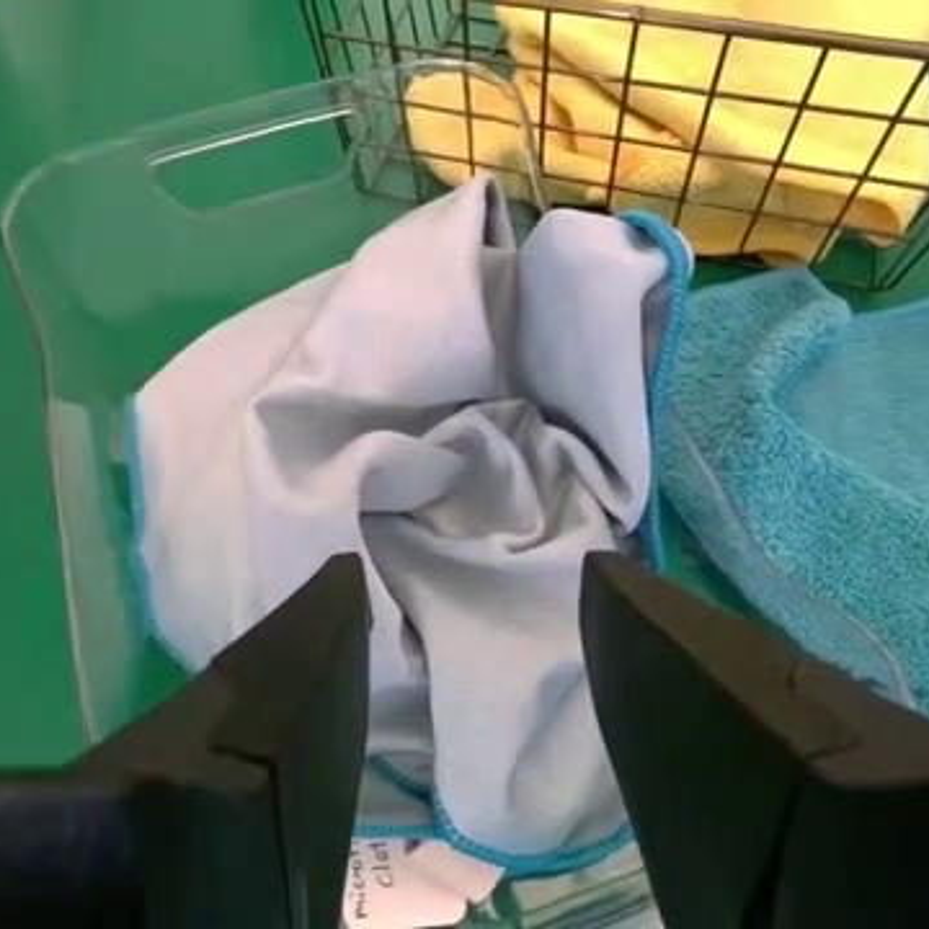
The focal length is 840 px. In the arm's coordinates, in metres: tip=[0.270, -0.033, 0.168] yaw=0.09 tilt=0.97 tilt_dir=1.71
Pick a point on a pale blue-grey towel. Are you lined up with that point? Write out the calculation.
Pale blue-grey towel: pixel (419, 491)
Going straight down, the gripper lands at: (469, 826)
Error right in the image ≈ -0.011 m
Error up in the image ≈ 0.080 m
Image right, in the arm's axes = (cos(yaw), sin(yaw)) = (cos(0.09), sin(0.09)) = (0.996, 0.090)
Image up, in the arm's axes = (-sin(yaw), cos(yaw)) = (-0.090, 0.996)
Move = error right × image right + error up × image up = -0.011 × (0.996, 0.090) + 0.080 × (-0.090, 0.996) = (-0.018, 0.079) m
Goal = tip + move = (0.270, -0.033) + (-0.018, 0.079) = (0.252, 0.046) m
Distance to move = √((-0.018)² + 0.079²) = 0.081 m
Lined up (within 0.02 m)? 0.081 ≥ 0.02, so no
